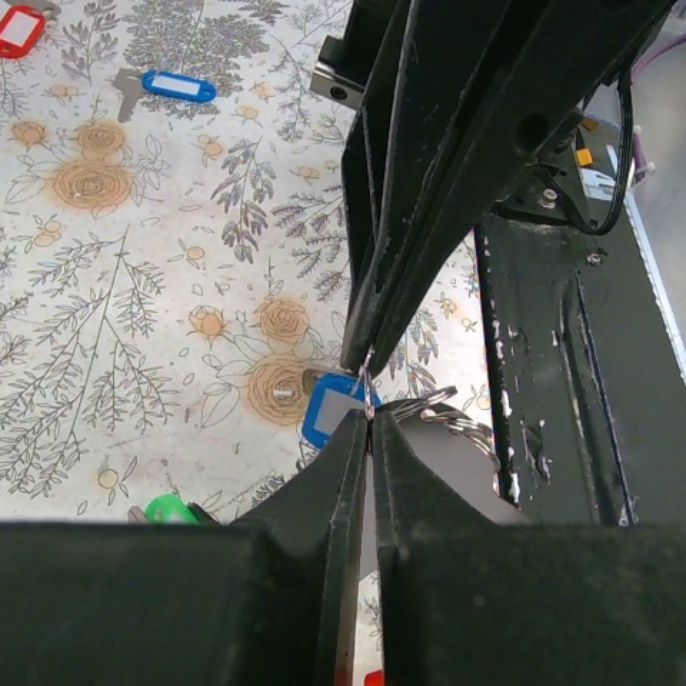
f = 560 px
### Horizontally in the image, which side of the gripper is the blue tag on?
left

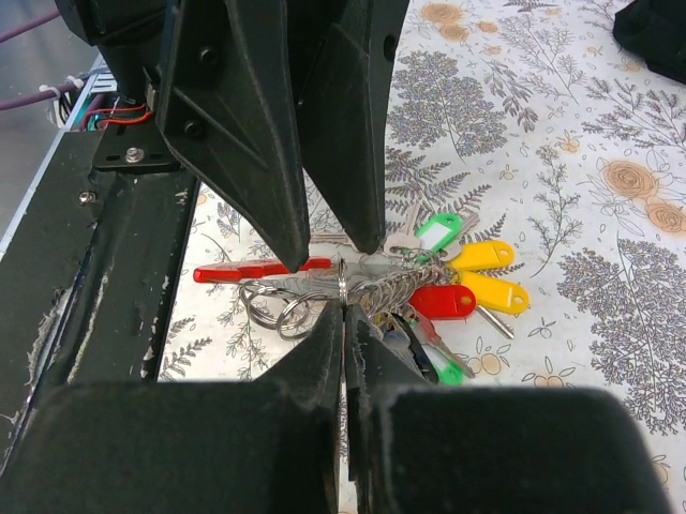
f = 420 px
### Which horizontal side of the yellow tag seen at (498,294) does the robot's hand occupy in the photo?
left

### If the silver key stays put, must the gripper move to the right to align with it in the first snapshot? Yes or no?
no

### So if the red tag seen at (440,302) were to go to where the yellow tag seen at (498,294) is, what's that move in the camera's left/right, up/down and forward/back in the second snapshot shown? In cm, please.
right 3.8 centimeters, up 0.4 centimeters, forward 0.5 centimeters

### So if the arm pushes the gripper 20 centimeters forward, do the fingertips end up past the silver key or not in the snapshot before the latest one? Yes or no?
no

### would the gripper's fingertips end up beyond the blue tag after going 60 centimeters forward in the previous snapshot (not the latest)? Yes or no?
yes

